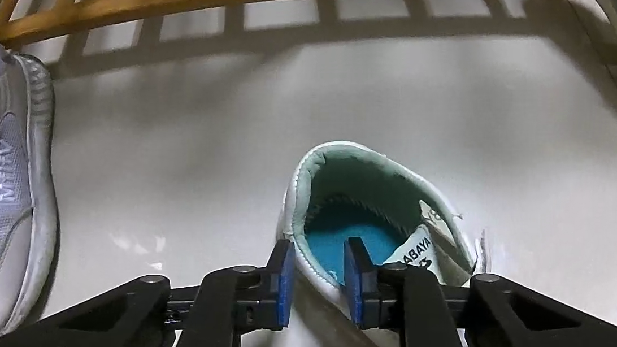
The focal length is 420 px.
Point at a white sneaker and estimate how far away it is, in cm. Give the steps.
Location: (347, 189)
Endpoints: (313, 286), (429, 182)
Apparent span = sqrt((429 - 313)^2 + (286 - 182)^2) = 156 px
Physical span: about 5.9 cm
Distance = focal length * physical span / apparent span = 420 * 5.9 / 156 = 15.9 cm
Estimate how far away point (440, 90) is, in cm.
26.5
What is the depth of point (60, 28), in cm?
24.3
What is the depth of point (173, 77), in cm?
27.3
